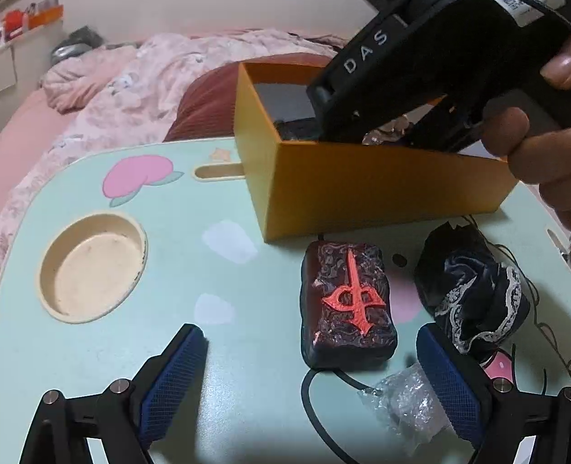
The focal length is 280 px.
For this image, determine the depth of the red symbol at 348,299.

The depth is 12.0 cm.

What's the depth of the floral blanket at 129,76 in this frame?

Roughly 49.1 cm.

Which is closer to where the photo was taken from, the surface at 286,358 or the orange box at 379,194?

I'd say the surface at 286,358.

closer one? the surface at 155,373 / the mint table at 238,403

The closer one is the surface at 155,373.

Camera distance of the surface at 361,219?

Close to 17.4 cm.

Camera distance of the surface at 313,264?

Maybe 13.3 cm.

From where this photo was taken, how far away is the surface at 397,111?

Depth: 10.8 cm.

